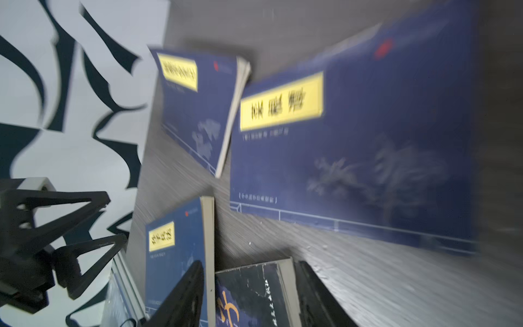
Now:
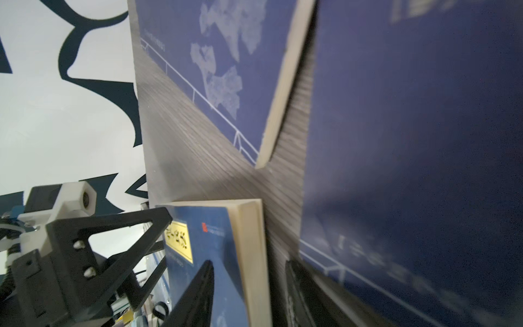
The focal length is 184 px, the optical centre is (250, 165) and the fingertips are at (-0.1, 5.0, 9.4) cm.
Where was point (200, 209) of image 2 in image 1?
[185, 204]
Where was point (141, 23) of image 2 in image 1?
[165, 118]
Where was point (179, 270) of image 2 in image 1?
[161, 259]
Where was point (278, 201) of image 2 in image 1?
[223, 192]
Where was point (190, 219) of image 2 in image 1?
[179, 214]
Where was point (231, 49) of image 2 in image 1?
[209, 137]
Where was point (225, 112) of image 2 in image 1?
[205, 157]
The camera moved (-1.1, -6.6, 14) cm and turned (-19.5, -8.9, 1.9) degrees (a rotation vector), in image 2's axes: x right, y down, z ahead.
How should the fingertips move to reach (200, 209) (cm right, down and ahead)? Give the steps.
In image 1: (185, 204)
Lens distortion: small
Corrected for the turn = (185, 204) rotated by (19.5, 8.9, -1.9) degrees = (217, 142)
Disparity in y = 142 − 209 = -67 px
Pixels from centre = 142 − 165 = -23 px
Depth = (focal length × move down − pixels from centre × move ahead) ÷ disparity = (184 × (-6.6) − (-23) × 14) ÷ (-67) = (-1214.4 − (-322)) ÷ (-67) = -892.4 ÷ (-67) = 13.3 cm
Right of the camera ≈ -3.5 cm
Down from the camera ≈ 3.0 cm
Offset = (right, down, depth) − fingertips = (-3.5, 3.0, 13.3) − (-0.1, 5.0, 9.4) = (-3.4, -2.0, 3.9) cm
Would closing now pinch that exact spot? no
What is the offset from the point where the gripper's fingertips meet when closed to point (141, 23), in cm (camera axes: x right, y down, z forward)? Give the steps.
In image 1: (165, 118)
Lens distortion: small
Corrected for the turn = (165, 118) rotated by (19.5, 8.9, -1.9) degrees = (185, 50)
Disparity in x = 185 − 141 = 44 px
Pixels from centre = 185 − 250 = -65 px
Depth = (focal length × move right − pixels from centre × move ahead) ÷ disparity = (184 × (-1.1) − (-65) × 14) ÷ 44 = (-202.4 − (-910)) ÷ 44 = 707.6 ÷ 44 = 16.1 cm
Right of the camera ≈ -9.5 cm
Down from the camera ≈ -11.7 cm
Offset = (right, down, depth) − fingertips = (-9.5, -11.7, 16.1) − (-0.1, 5.0, 9.4) = (-9.4, -16.7, 6.7) cm
Would closing now pinch that exact spot? no
